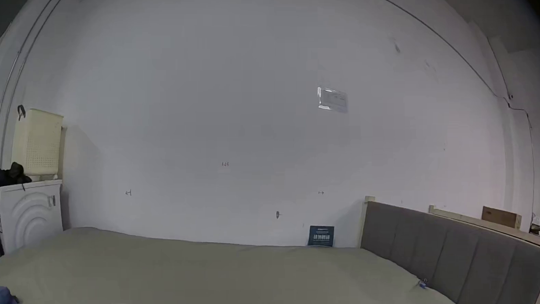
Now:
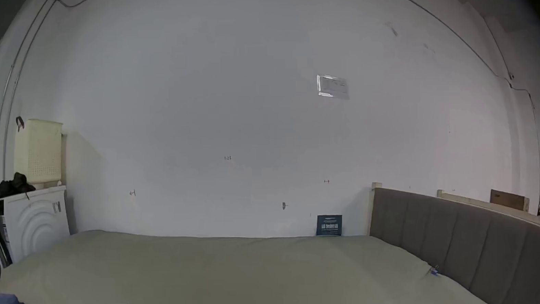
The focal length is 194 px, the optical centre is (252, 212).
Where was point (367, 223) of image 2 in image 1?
[358, 235]
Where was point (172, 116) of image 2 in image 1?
[172, 118]
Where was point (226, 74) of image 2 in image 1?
[229, 80]
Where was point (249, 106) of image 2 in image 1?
[249, 114]
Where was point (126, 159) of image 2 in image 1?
[123, 158]
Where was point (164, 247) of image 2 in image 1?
[157, 249]
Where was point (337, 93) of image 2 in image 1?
[335, 107]
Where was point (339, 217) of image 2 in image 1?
[331, 229]
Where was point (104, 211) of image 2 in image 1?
[98, 208]
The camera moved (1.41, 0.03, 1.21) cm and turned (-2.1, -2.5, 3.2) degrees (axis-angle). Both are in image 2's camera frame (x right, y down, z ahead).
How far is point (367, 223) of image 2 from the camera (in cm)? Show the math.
Same point in image 1: (358, 235)
Lens distortion: too large to triangulate
Depth ≈ 119.3 cm
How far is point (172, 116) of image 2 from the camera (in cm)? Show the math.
Same point in image 1: (172, 118)
Lens distortion: too large to triangulate
Depth ≈ 104.6 cm
